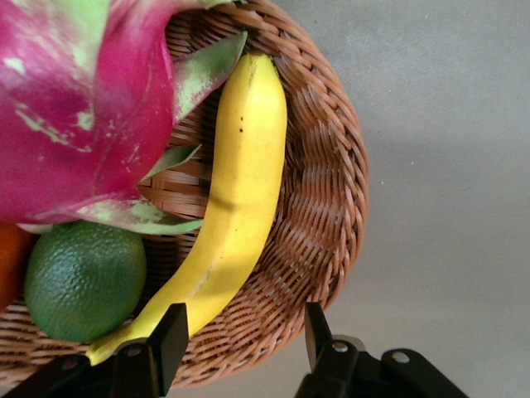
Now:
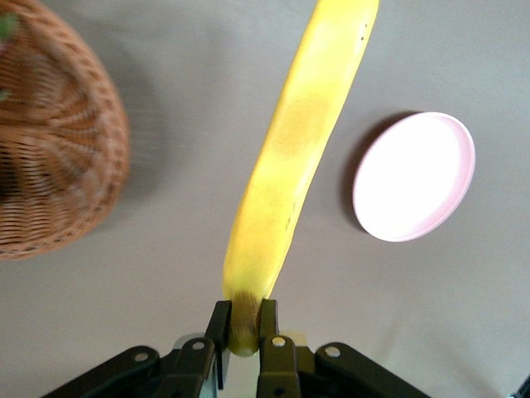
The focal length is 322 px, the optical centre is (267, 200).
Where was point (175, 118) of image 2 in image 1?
[377, 150]
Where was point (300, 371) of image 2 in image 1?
on the gripper
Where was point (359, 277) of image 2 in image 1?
out of view
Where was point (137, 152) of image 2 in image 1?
hidden
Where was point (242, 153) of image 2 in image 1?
[458, 193]
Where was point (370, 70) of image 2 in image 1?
out of view
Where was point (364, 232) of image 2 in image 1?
out of view
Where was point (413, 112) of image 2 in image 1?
out of view
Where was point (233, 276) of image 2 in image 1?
moved
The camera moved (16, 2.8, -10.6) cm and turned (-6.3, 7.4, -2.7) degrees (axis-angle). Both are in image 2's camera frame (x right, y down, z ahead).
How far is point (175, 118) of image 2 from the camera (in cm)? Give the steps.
Match in image 1: (377, 150)
Lens distortion: small
Corrected for the turn = (377, 150) rotated by (6.3, -7.4, 2.7) degrees = (337, 120)
Disparity in x = 337 - 175 = 162 px
Pixels from centre = 337 - 267 = 70 px
Depth = (focal length × move right - pixels from centre × move ahead) / disparity = (322 × 16 - 70 × (-10.6)) / 162 = (5152 - (-742)) / 162 = 5894 / 162 = 36.4 cm
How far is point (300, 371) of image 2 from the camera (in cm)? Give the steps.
Match in image 1: it moves with the camera, so can't triangulate
Depth ≈ 10.5 cm
